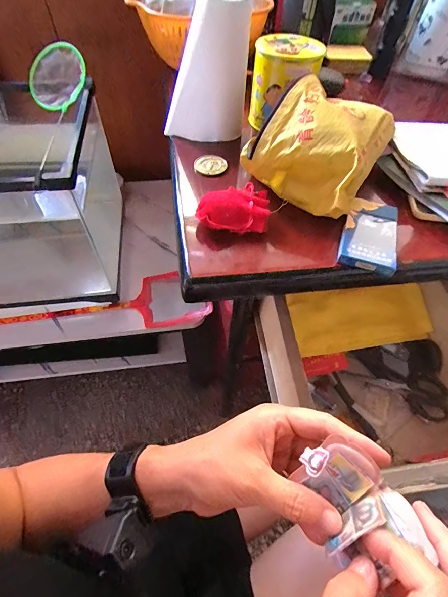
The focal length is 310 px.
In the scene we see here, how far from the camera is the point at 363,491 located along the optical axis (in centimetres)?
21.2

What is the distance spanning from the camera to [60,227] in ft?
2.129

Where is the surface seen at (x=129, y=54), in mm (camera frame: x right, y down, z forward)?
(-255, -659, 845)

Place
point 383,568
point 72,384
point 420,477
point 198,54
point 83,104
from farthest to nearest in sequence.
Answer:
point 72,384, point 83,104, point 198,54, point 420,477, point 383,568

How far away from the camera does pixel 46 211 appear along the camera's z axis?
45.1 cm

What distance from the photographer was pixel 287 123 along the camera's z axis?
1.087ft

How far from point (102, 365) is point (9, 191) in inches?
24.27

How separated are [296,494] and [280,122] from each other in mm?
341

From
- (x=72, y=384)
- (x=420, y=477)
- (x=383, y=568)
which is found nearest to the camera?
(x=383, y=568)

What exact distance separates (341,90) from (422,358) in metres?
0.466

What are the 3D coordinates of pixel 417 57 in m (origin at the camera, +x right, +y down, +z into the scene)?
(0.366, -0.455, 0.590)

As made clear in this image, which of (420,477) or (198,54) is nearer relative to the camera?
(420,477)

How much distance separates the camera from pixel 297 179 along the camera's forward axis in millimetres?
345

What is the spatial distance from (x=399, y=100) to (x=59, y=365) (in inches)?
42.01

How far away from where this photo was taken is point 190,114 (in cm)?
42.1

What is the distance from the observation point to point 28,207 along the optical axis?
439mm

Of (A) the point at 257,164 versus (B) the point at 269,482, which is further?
(A) the point at 257,164

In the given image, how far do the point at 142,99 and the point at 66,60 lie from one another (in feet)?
1.397

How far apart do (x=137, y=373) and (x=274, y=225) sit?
83.8cm

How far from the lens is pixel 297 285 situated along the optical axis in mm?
340

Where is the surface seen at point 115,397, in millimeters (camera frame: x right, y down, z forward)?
(-361, 328, 1037)

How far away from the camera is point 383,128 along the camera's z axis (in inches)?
14.32
